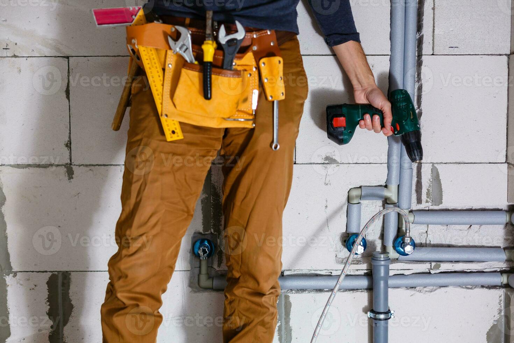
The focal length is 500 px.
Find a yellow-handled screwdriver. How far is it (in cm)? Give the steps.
Pixel: (208, 56)
Edge pixels: (207, 99), (209, 11)
Size in pixels = √((209 − 207)² + (99 − 11)²) = 88 px
Real size ≈ 18.3 cm
Distance = focal length × real size / size in pixels = 500 × 18.3 / 88 = 104.0 cm
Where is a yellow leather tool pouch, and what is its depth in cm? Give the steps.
Pixel: (224, 81)
Edge pixels: (131, 55), (284, 92)
Size in pixels = √((284 − 131)² + (92 − 55)²) = 157 px
Real size ≈ 34.1 cm
Distance = focal length × real size / size in pixels = 500 × 34.1 / 157 = 108.6 cm
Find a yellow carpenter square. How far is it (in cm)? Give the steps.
Pixel: (157, 90)
Edge pixels: (145, 46), (173, 140)
Size in pixels = √((173 − 145)² + (140 − 46)²) = 98 px
Real size ≈ 21.2 cm
Distance = focal length × real size / size in pixels = 500 × 21.2 / 98 = 108.2 cm
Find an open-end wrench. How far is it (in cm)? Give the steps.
Pixel: (275, 126)
Edge pixels: (275, 100), (275, 151)
Size in pixels = 151 − 100 = 51 px
Real size ≈ 11.6 cm
Distance = focal length × real size / size in pixels = 500 × 11.6 / 51 = 113.7 cm
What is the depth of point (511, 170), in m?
1.483
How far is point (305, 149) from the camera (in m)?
1.475
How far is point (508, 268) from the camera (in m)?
1.553
